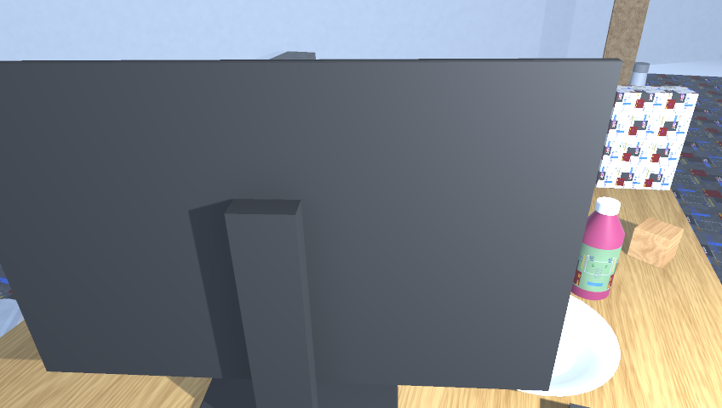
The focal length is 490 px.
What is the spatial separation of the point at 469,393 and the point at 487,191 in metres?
0.295

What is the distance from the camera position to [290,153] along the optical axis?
378 millimetres

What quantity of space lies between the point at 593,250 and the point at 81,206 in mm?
620

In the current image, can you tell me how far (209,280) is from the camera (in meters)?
0.440

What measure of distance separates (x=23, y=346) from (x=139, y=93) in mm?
483

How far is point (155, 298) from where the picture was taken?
17.87 inches

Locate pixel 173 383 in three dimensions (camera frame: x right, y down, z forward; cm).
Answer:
(-22.5, 21.5, 58.7)

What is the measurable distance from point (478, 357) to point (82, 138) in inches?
15.35

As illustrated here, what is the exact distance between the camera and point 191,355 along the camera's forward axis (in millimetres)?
485

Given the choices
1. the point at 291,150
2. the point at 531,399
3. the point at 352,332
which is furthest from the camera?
the point at 531,399

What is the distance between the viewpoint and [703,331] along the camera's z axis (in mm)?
650

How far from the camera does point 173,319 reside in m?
0.464

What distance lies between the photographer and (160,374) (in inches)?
19.69

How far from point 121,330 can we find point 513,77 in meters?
0.420

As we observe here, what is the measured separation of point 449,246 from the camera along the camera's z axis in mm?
407

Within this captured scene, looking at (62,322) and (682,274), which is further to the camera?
(682,274)

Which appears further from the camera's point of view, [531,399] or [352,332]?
[531,399]

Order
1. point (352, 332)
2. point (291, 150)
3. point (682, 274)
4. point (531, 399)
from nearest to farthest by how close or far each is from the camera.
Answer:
point (291, 150), point (352, 332), point (531, 399), point (682, 274)

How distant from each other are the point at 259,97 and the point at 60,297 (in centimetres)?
28.5

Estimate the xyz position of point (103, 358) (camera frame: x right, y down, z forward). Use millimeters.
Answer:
(-260, 156, 495)

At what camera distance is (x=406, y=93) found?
1.149 ft

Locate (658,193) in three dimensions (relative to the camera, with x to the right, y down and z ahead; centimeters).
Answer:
(61.3, -2.2, 101.0)
